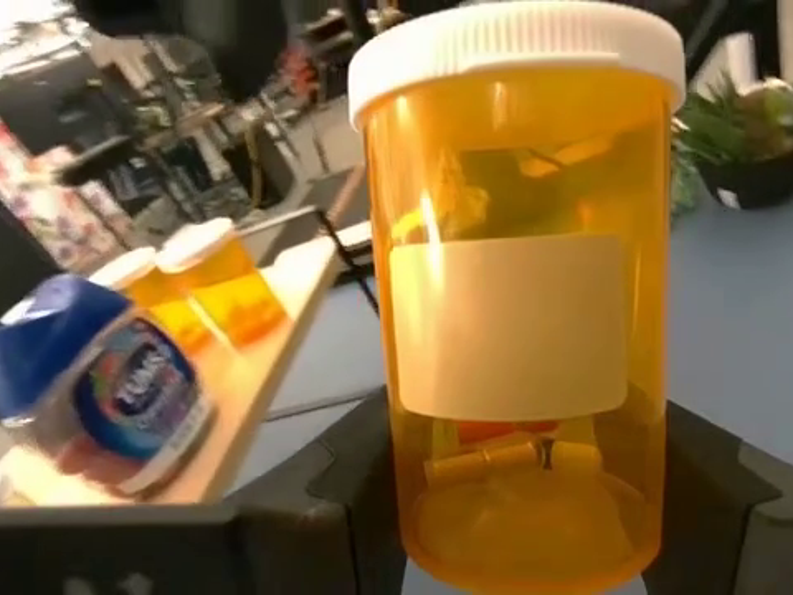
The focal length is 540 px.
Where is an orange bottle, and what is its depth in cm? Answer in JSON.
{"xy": [508, 314], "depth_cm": 6.4}
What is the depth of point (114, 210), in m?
3.869
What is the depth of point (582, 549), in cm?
6.7
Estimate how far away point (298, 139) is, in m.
4.555
